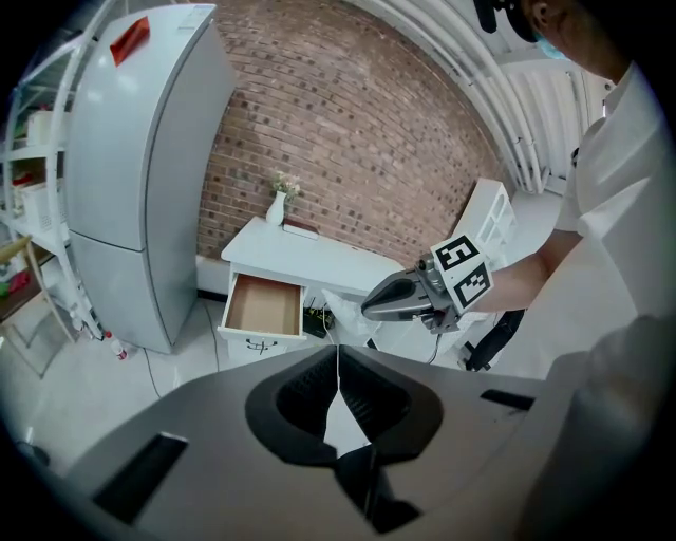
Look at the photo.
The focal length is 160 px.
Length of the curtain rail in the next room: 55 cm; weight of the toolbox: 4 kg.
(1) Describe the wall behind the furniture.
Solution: It is a brick wall in brownish-red tones with pale mortar lines.
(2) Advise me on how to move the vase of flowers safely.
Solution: Grip the vase gently around its body and keep it upright so that it doesn't tip or spill.
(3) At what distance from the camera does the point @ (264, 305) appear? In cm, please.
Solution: 71
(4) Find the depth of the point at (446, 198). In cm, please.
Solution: 138
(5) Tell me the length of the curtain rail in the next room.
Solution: The curtain rail in the next room is 55 cm long.
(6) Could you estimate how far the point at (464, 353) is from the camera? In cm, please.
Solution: 206
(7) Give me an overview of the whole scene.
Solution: A wide fisheye view shows an indoor room with a tall pale fridge, a crowded shelving rack and a white desk with an open drawer against a brick wall. A person in a white top and a face mask stands on the right, holding a gripper with black-and-white square markers on it. The jaws of another gripper are in the foreground.
